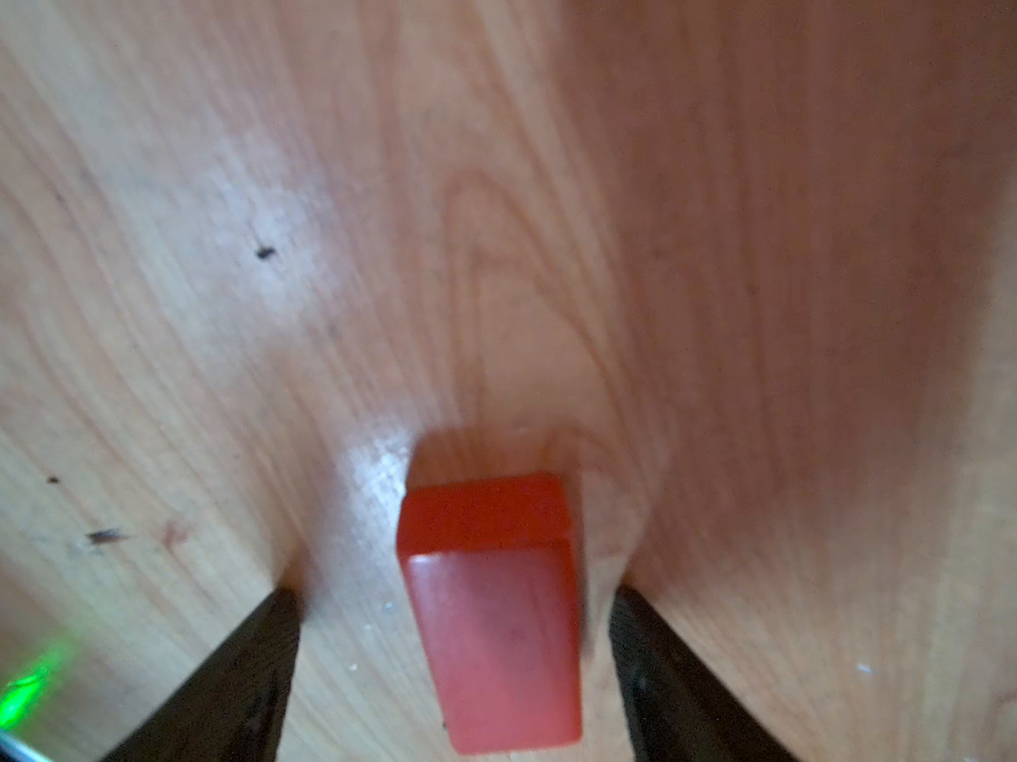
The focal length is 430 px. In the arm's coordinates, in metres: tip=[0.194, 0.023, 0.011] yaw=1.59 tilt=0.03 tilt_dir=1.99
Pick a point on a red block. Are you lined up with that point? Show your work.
Red block: pixel (484, 535)
Going straight down, the gripper lands at: (450, 610)
Offset right in the picture ≈ 0.006 m
Offset up in the picture ≈ 0.033 m
Picture right, in the arm's axes = (cos(yaw), sin(yaw)) = (cos(1.59), sin(1.59)) = (-0.019, 1.000)
Picture up, in the arm's axes = (-sin(yaw), cos(yaw)) = (-1.000, -0.019)
Move = offset right × picture right + offset up × picture up = 0.006 × (-0.019, 1.000) + 0.033 × (-1.000, -0.019) = (-0.033, 0.005) m
Target = tip + move = (0.194, 0.023) + (-0.033, 0.005) = (0.161, 0.028) m
Distance to move = √((-0.033)² + 0.005²) = 0.033 m
Lined up (within 0.02 m)? 0.033 ≥ 0.02, so no
